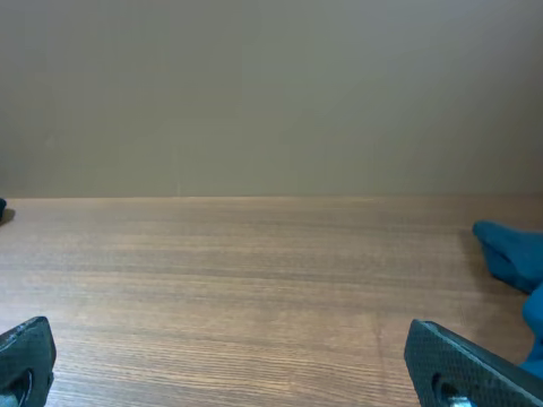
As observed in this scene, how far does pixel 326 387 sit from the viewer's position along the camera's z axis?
29.7 centimetres

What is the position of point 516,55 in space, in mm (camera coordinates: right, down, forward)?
(322, -196, 512)

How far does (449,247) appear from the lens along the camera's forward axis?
47.3 centimetres

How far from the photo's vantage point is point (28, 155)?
2.082 ft

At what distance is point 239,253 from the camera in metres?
0.474

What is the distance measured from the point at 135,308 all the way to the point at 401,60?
471 mm

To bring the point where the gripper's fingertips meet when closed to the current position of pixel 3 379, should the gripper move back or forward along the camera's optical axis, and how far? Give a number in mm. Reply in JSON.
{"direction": "back", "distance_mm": 25}

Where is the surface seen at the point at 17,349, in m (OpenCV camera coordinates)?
(-0.054, 0.031, 0.073)

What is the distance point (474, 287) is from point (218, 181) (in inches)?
15.74

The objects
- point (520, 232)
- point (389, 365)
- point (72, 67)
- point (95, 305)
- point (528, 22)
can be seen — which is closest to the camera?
point (389, 365)

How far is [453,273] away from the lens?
42.6 centimetres

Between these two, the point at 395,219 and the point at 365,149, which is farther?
the point at 365,149

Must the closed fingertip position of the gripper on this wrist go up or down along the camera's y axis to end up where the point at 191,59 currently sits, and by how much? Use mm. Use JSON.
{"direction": "up", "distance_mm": 251}

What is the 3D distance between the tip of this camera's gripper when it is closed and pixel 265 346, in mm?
258

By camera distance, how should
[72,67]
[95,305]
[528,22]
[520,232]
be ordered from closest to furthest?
[95,305] < [520,232] < [528,22] < [72,67]

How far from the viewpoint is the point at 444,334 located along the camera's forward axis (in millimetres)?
86

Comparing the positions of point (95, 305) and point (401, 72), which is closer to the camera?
point (95, 305)

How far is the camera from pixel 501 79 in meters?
0.526

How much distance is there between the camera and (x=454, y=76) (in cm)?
52.8

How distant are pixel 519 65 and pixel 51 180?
0.772m

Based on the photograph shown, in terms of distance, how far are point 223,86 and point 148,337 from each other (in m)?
0.375

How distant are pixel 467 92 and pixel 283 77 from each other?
259 millimetres

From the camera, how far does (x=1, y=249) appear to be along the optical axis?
0.503m

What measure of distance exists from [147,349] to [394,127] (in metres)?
0.454

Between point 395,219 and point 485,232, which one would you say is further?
point 395,219

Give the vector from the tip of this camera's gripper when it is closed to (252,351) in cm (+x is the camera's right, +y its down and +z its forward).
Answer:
(-0.9, 9.9, 23.6)

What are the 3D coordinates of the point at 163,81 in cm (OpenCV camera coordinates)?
(-16.9, -19.0, 55.8)
